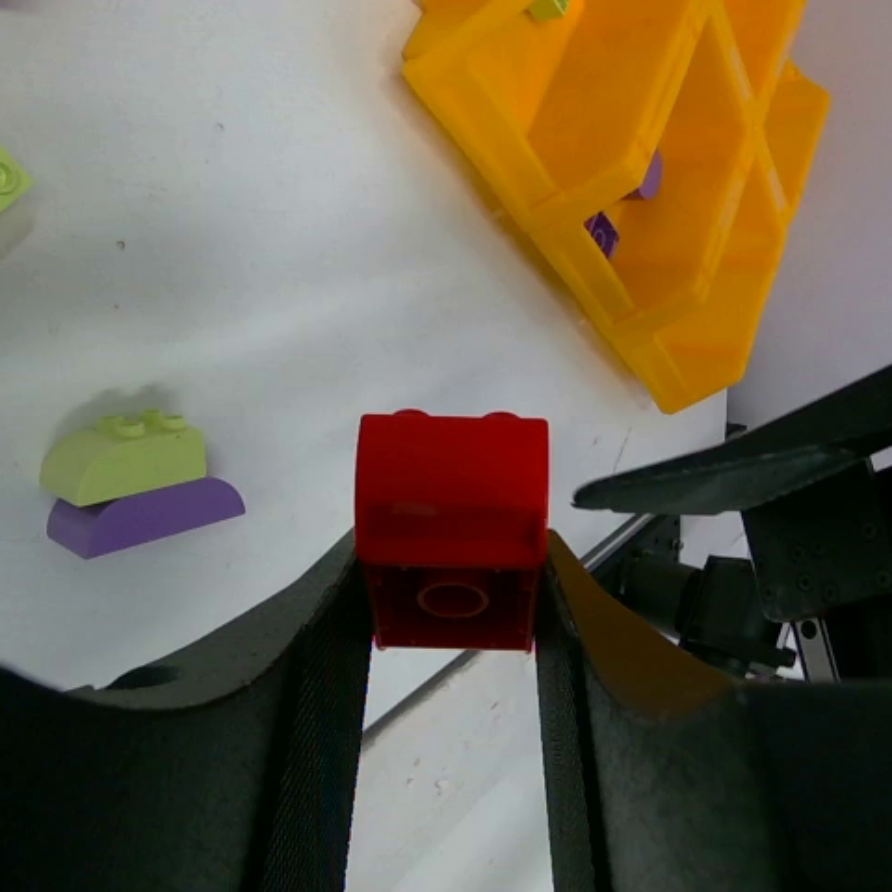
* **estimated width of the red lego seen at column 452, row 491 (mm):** 31
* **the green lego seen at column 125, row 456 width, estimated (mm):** 29
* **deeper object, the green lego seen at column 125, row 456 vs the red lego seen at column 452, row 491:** green lego
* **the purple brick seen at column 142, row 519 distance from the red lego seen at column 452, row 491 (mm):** 186
